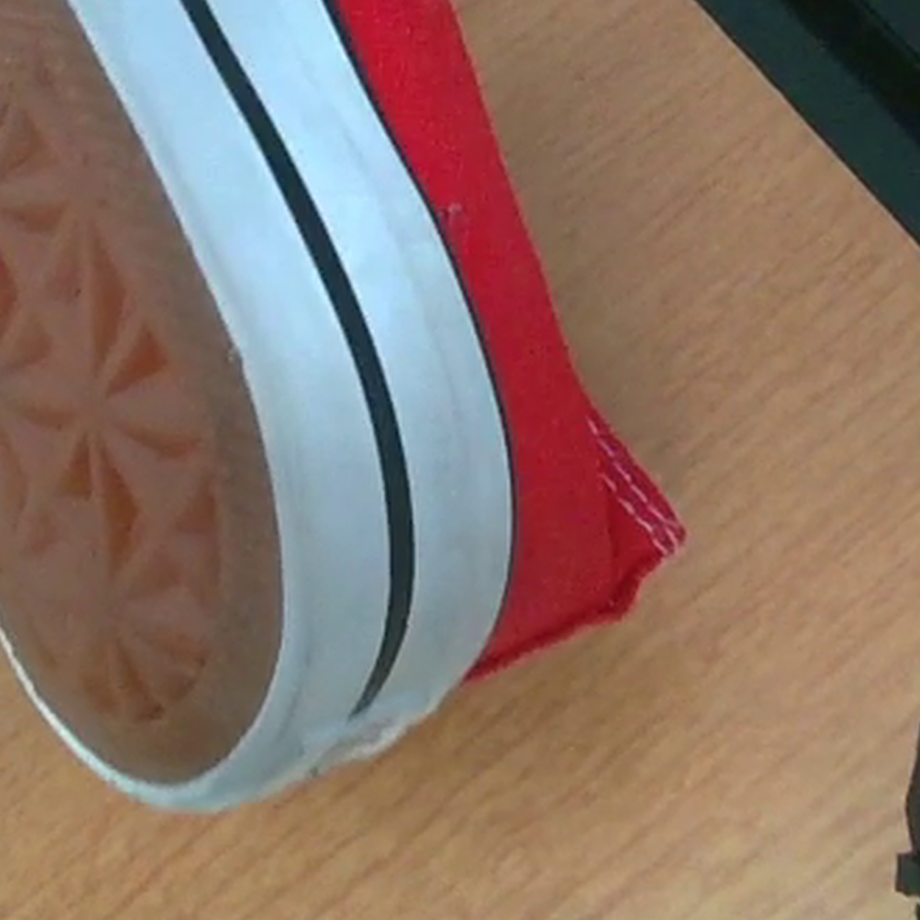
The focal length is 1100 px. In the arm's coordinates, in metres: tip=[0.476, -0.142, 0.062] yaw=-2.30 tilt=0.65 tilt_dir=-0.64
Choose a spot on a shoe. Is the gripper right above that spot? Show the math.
Shoe: at (277, 466)
Spot straight below the gripper: (387, 742)
Error right in the image ≈ -0.008 m
Error up in the image ≈ 0.022 m
Image right, in the arm's axes = (cos(yaw), sin(yaw)) = (cos(-2.30), sin(-2.30)) = (-0.666, -0.746)
Image up, in the arm's axes = (-sin(yaw), cos(yaw)) = (0.746, -0.666)
Move = error right * image right + error up * image up = -0.008 * (-0.666, -0.746) + 0.022 * (0.746, -0.666) = (0.022, -0.009) m
New position = tip + move = (0.476, -0.142) + (0.022, -0.009) = (0.498, -0.151) m
Length of the move = sqrt(0.022^2 + (-0.009)^2) = 0.024 m
Lined up (within 0.02 m)? 0.024 >= 0.02, so no
